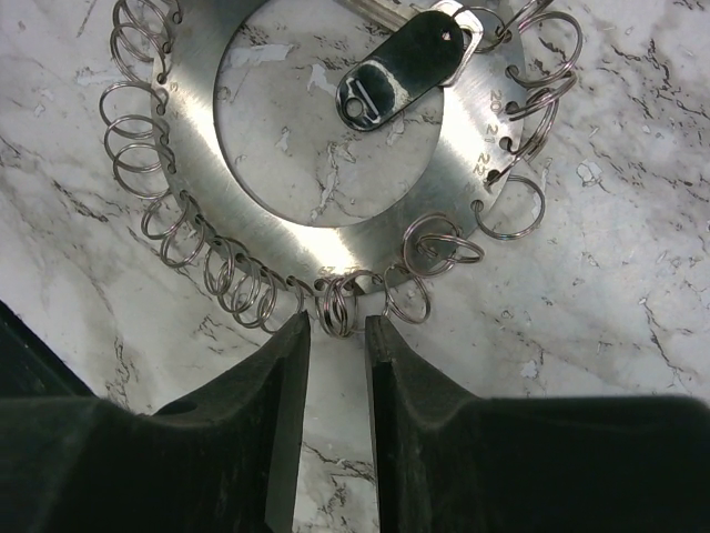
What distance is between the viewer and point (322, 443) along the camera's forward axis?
0.18 metres

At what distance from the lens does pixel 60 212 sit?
0.19m

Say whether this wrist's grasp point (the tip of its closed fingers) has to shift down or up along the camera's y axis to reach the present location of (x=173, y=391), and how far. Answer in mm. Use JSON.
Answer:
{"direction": "down", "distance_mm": 37}

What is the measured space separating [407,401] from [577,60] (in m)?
0.13

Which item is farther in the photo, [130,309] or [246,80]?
[130,309]

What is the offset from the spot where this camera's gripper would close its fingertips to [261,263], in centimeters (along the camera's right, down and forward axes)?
(-3.1, -2.0, 2.5)

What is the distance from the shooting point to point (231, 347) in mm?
185

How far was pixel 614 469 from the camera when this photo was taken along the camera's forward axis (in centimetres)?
3.1

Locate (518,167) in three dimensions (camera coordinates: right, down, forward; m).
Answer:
(0.056, -0.035, 0.151)

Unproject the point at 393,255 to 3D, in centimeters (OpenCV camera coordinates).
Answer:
(1.4, -0.5, 16.4)

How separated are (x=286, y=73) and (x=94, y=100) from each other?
84 millimetres

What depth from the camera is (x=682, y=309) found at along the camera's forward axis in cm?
14.8

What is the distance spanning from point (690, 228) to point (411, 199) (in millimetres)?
94

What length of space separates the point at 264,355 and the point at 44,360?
166 millimetres

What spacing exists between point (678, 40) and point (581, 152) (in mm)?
42

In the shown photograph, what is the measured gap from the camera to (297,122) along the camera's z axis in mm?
163

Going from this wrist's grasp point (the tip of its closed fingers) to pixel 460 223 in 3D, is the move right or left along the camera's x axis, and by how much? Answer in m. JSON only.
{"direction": "right", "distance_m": 0.044}

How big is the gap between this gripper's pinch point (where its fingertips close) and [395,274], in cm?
3.1

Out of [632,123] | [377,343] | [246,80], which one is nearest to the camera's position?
[377,343]

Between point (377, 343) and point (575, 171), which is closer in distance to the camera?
point (377, 343)

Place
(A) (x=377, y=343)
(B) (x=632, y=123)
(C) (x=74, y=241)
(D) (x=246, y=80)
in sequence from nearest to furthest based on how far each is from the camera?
(A) (x=377, y=343)
(B) (x=632, y=123)
(D) (x=246, y=80)
(C) (x=74, y=241)

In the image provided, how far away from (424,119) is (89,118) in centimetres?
13.8

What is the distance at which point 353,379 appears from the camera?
0.18 meters

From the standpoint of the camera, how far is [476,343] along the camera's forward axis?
0.16 m

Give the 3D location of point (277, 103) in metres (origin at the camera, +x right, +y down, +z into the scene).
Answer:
(-0.030, -0.062, 0.164)

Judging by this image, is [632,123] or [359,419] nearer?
[632,123]

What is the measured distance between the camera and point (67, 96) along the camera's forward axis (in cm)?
18.0
